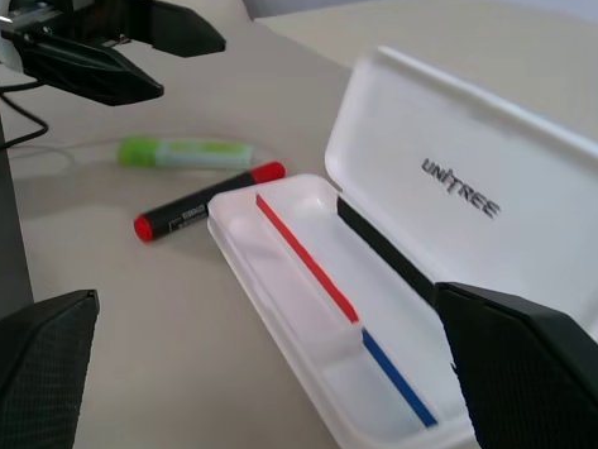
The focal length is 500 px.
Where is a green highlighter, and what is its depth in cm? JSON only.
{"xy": [148, 152], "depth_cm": 39.1}
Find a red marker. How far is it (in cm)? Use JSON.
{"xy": [187, 209], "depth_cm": 32.6}
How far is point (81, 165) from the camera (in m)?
0.401
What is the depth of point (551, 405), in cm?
6.7
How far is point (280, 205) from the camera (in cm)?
33.0
